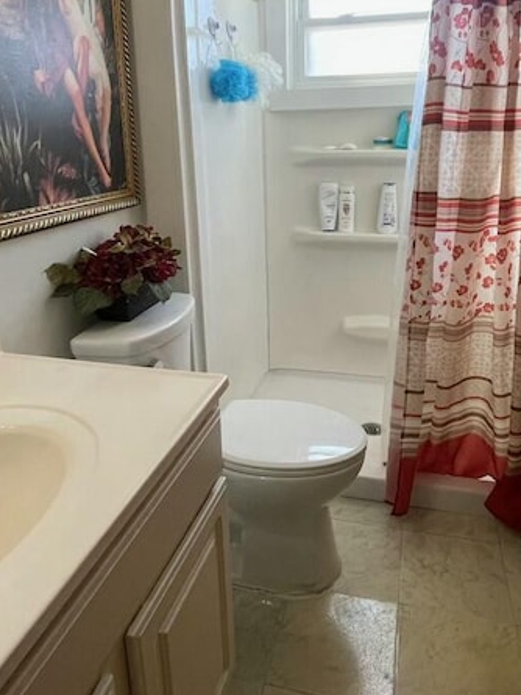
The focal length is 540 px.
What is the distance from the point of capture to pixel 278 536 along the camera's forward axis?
5.56 feet

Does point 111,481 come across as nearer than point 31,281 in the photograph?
Yes

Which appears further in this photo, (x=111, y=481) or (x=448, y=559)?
(x=448, y=559)

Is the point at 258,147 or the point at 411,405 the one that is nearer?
the point at 411,405

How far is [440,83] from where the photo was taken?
61.1 inches

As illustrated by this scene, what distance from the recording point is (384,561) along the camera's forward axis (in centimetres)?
184

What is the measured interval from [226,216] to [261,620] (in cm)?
135

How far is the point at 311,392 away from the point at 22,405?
1820mm

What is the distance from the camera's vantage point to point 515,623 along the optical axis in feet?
5.28

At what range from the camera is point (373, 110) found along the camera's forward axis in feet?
7.41

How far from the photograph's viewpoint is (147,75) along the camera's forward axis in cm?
153

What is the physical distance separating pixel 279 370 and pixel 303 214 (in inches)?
32.3

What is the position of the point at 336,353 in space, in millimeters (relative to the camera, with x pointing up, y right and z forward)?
(-11, 381, 2738)

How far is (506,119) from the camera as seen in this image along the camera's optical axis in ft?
5.04

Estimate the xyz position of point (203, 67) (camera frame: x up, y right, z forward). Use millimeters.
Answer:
(940, -190, 1711)

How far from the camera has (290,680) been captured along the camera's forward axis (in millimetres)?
1495

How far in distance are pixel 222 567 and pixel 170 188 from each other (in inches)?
41.8

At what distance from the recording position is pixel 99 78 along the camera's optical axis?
138 centimetres

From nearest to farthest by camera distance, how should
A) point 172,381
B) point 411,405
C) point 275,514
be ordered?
point 172,381
point 275,514
point 411,405

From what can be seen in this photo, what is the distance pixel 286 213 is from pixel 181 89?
1.05 m

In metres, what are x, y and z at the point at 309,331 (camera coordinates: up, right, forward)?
(0.10, 0.25, 2.73)

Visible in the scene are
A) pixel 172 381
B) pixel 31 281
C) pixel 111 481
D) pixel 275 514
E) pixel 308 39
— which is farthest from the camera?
pixel 308 39

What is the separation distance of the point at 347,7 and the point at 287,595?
227cm
